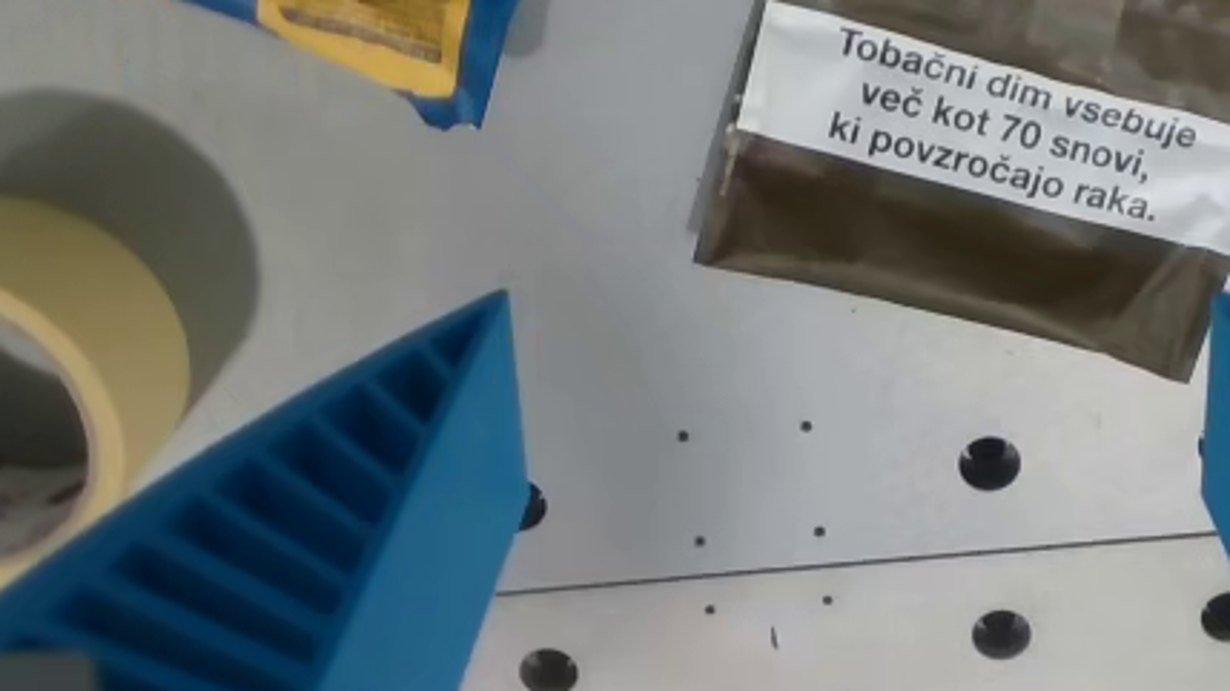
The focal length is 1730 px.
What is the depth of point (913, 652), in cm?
53.3
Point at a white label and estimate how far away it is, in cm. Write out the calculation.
Location: (847, 90)
Endpoints: (988, 194), (1021, 69)
Size in pixels = √((1021 − 988)² + (194 − 69)²) = 129 px
True size ≈ 3.4 cm
Distance = focal length × true size ÷ size in pixels = 1730 × 3.4 ÷ 129 = 45.6 cm
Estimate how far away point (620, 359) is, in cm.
49.0
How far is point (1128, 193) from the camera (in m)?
0.463
